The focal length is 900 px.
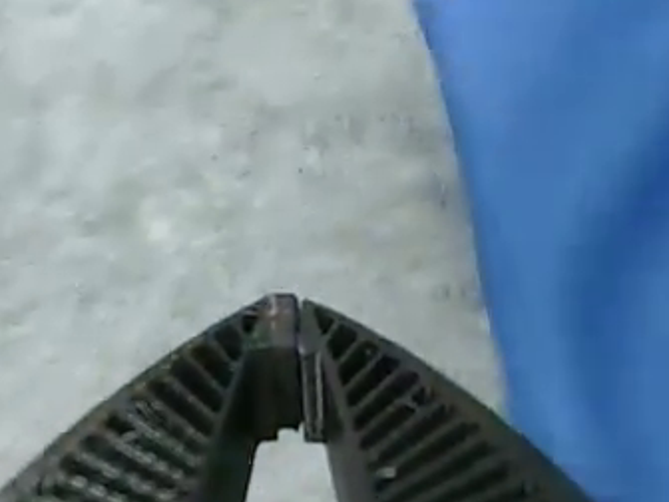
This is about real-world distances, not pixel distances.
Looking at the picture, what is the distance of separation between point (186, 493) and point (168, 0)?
104 mm

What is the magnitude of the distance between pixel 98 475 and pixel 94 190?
0.282ft

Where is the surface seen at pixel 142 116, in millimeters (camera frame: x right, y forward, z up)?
(-36, 169, 25)

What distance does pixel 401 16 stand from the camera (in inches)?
6.61

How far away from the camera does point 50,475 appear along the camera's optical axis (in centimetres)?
9.4

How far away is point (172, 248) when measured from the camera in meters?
0.171

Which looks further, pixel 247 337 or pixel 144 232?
pixel 144 232

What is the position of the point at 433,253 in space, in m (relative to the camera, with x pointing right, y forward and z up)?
(0.019, 0.172, -0.001)

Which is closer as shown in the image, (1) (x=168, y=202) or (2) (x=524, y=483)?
(2) (x=524, y=483)

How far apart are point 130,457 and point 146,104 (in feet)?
0.289

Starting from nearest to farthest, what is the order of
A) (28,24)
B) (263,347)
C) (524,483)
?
(524,483) → (263,347) → (28,24)

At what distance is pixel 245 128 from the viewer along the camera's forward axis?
0.169 meters

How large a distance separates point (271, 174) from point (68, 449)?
82 mm

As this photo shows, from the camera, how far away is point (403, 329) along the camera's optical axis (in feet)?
0.569

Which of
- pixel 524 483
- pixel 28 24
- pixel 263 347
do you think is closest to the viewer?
pixel 524 483

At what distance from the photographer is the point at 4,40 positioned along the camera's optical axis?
16.8cm

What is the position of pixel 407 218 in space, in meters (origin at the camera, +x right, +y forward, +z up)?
(0.014, 0.171, 0.006)

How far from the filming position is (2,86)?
0.553 ft

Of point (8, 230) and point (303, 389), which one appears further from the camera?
point (8, 230)

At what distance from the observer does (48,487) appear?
93mm

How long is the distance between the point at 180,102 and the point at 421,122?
1.80 inches

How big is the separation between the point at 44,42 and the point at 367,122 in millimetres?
62

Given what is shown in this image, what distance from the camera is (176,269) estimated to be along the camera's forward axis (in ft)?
0.563
